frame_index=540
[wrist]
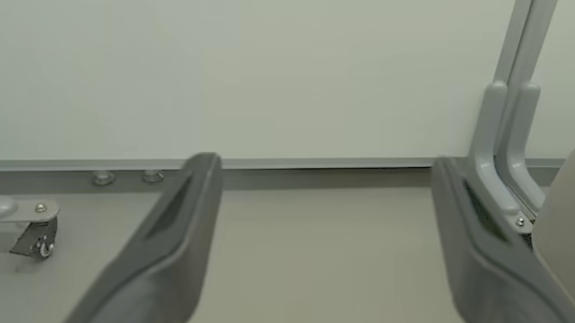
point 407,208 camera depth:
96.2 centimetres
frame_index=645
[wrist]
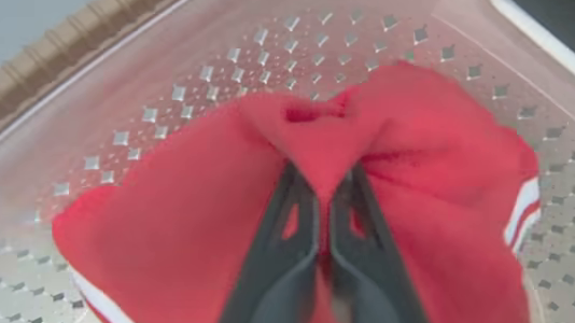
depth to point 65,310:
20.5 centimetres
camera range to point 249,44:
18.1 centimetres
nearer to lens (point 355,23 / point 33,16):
point 355,23
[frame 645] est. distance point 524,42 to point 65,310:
19.5 centimetres
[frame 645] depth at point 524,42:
18.1 centimetres
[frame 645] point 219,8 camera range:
16.1 centimetres
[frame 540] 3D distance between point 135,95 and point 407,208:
51.0 centimetres
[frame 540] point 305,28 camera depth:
81.5 centimetres
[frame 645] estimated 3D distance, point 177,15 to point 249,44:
3.4 centimetres
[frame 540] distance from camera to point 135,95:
83.5 centimetres
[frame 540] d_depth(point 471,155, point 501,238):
88.2 centimetres
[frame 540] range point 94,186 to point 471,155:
68.4 centimetres
